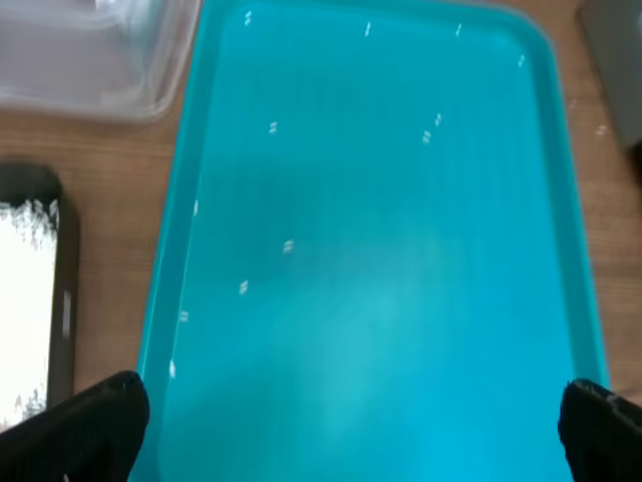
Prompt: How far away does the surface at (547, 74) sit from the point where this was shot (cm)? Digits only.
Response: 36.4

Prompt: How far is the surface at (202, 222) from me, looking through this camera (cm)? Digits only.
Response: 30.6

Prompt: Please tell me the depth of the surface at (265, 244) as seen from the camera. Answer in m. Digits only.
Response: 0.304

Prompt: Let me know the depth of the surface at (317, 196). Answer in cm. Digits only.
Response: 31.8

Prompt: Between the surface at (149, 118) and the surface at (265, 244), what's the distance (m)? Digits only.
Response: 0.131

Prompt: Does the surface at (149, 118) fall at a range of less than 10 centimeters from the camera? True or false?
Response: false

